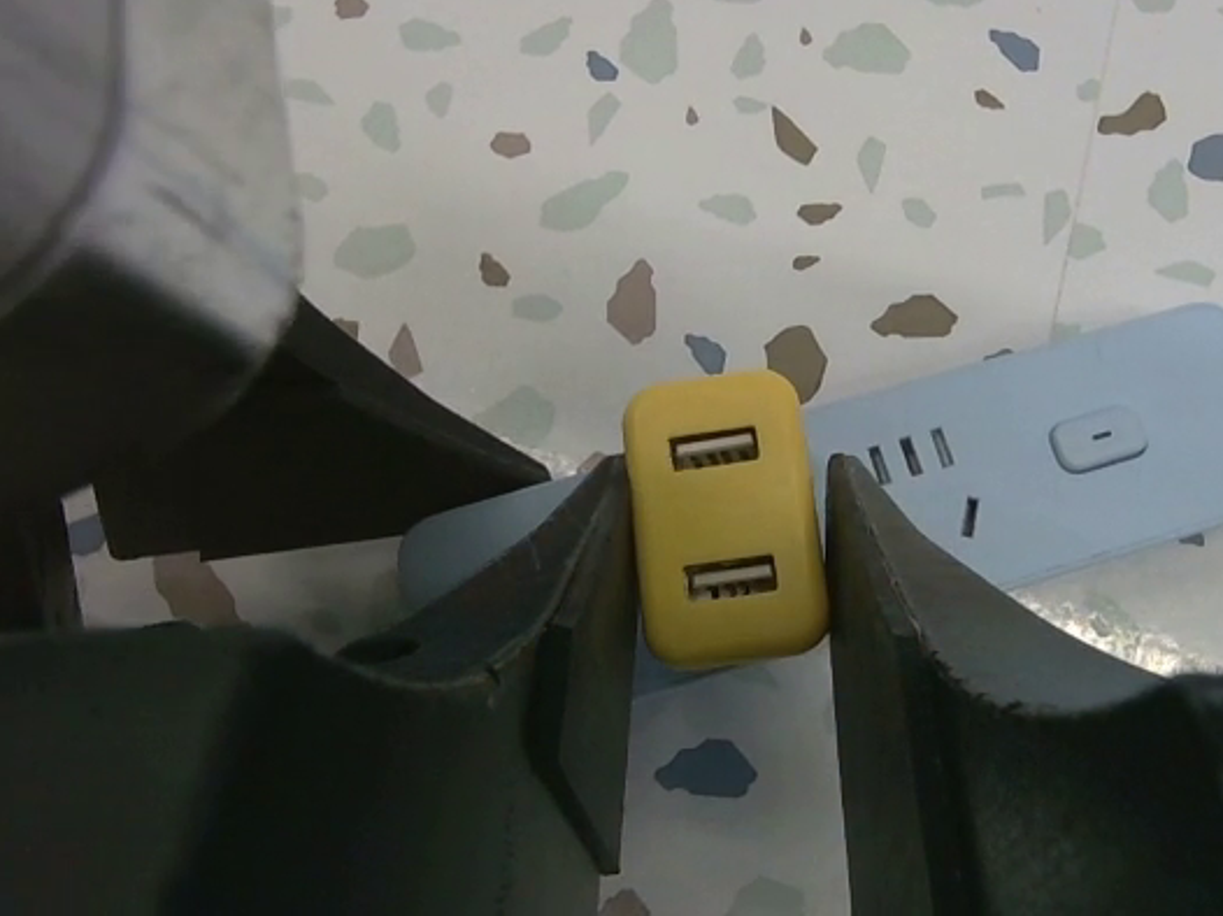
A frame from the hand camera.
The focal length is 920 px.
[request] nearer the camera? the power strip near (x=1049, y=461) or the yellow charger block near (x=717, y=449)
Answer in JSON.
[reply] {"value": "yellow charger block"}
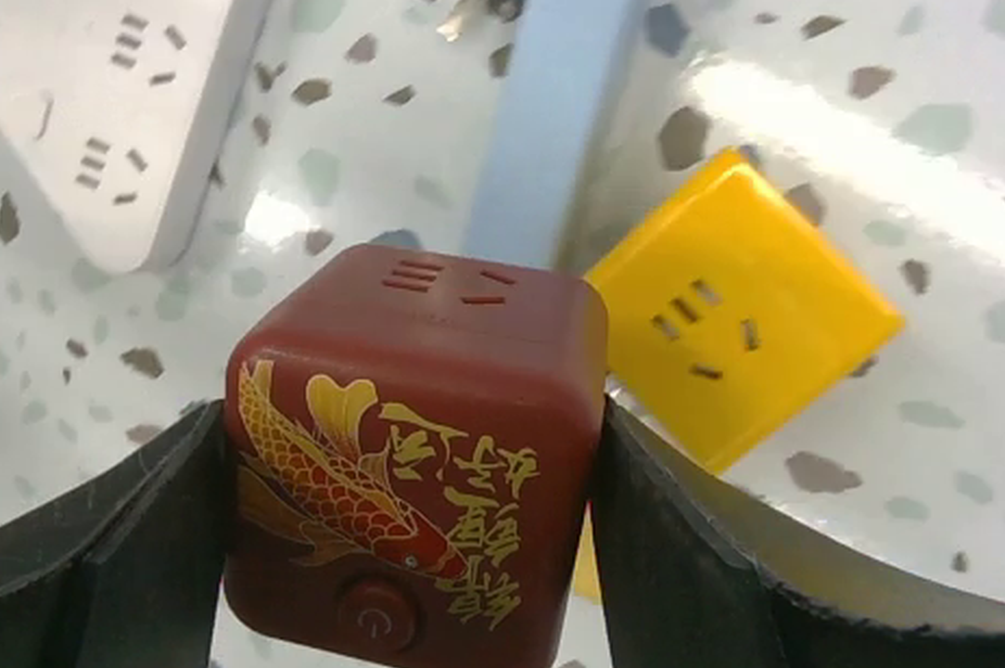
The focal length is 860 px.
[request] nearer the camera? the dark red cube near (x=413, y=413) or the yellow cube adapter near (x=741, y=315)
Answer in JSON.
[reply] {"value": "dark red cube"}
